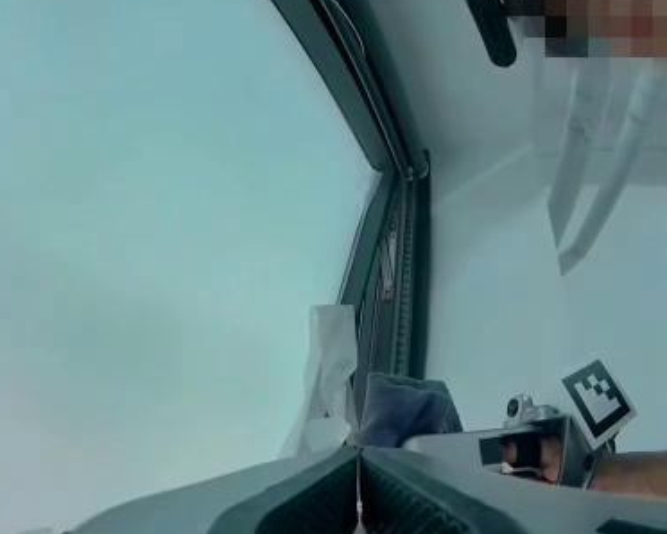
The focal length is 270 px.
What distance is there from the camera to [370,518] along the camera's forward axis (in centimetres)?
7.7

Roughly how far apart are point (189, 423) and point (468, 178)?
2.402ft

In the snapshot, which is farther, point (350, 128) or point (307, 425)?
point (350, 128)

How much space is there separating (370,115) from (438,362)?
0.507 metres

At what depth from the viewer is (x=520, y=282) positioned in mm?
449

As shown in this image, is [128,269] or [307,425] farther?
[307,425]

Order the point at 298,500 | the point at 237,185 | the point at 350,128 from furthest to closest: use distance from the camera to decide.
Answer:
1. the point at 350,128
2. the point at 237,185
3. the point at 298,500

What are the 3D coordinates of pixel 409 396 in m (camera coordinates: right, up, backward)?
(0.059, -0.099, -0.187)

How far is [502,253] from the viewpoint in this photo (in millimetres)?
493

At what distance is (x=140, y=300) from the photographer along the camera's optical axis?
240 mm

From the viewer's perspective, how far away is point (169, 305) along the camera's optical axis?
26.7cm

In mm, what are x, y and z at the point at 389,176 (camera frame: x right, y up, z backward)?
(133, 221, -643)

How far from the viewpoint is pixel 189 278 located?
0.289 meters

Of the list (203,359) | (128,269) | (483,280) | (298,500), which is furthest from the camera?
(483,280)

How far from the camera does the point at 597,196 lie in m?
0.781

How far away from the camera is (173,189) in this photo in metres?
0.270

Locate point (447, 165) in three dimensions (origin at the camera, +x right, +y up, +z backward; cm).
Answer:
(28.9, 27.1, -66.5)

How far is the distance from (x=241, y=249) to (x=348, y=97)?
0.371 m

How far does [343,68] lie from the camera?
0.444 metres

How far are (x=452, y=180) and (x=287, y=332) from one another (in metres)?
0.535

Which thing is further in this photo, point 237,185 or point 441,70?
point 441,70

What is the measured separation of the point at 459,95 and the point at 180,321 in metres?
0.706

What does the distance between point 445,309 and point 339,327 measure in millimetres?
213
